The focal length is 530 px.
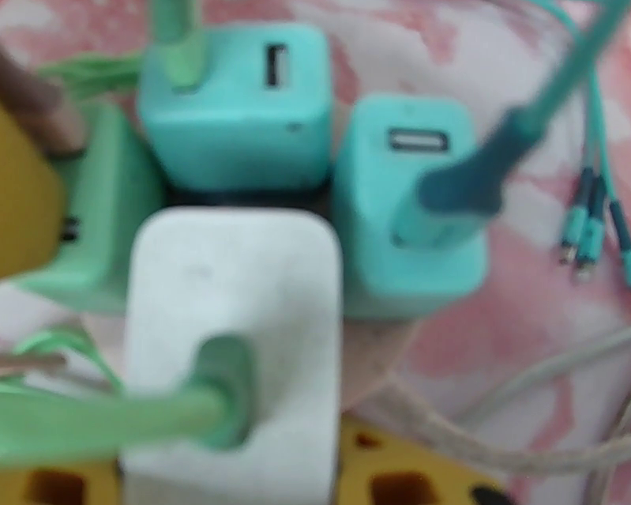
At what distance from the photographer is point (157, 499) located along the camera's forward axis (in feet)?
0.222

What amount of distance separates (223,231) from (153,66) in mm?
41

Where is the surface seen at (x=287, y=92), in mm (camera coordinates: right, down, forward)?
(-5, -30, 96)

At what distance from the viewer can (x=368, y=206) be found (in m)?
0.092

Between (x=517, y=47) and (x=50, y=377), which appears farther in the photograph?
(x=517, y=47)

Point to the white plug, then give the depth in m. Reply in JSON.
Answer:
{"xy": [290, 440], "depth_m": 0.073}

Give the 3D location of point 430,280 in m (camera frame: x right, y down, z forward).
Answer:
(0.020, 0.005, 0.091)

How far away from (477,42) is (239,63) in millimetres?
131

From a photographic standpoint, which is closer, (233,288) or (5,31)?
(233,288)

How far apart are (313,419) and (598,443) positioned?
136mm

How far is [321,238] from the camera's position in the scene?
8.1cm

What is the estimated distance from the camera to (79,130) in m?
0.092

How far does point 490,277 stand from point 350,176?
0.089m

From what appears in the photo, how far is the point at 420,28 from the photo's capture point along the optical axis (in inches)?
7.52

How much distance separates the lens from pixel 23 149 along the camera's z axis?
0.241 feet

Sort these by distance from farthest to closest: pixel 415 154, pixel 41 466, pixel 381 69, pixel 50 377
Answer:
pixel 381 69 > pixel 50 377 > pixel 415 154 > pixel 41 466

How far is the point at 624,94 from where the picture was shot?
187mm

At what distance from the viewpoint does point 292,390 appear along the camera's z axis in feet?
0.245
